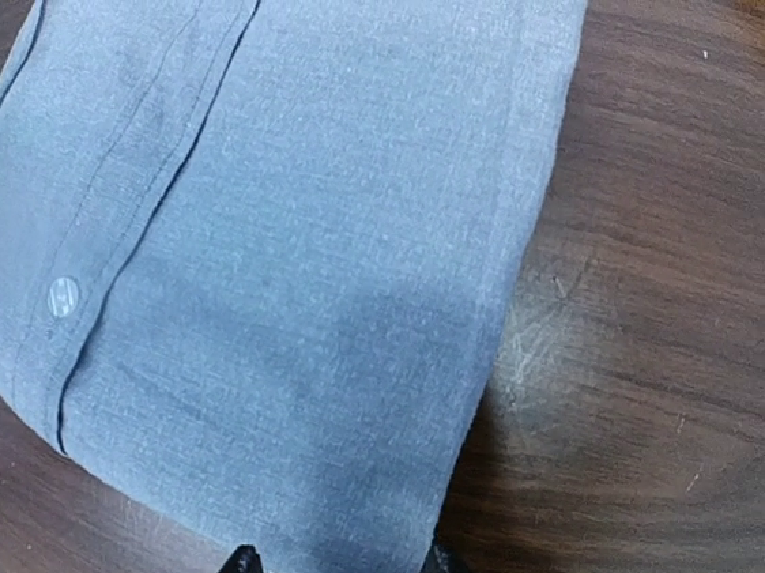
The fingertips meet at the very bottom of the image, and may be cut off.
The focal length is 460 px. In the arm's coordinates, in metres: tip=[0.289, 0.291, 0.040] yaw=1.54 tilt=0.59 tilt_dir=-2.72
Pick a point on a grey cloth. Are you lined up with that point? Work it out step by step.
Grey cloth: pixel (242, 225)
Going straight down, the gripper lands at: (368, 536)
Offset right in the picture ≈ -0.036 m
Offset up in the picture ≈ 0.087 m
Picture right, in the arm's axes = (cos(yaw), sin(yaw)) = (cos(1.54), sin(1.54)) = (0.031, 1.000)
Picture up, in the arm's axes = (-sin(yaw), cos(yaw)) = (-1.000, 0.031)
Move = offset right * picture right + offset up * picture up = -0.036 * (0.031, 1.000) + 0.087 * (-1.000, 0.031) = (-0.088, -0.033) m
Target = tip + move = (0.289, 0.291) + (-0.088, -0.033) = (0.201, 0.258) m
Distance to move = sqrt((-0.088)^2 + (-0.033)^2) = 0.094 m
Lined up (within 0.02 m)? 0.094 >= 0.02, so no
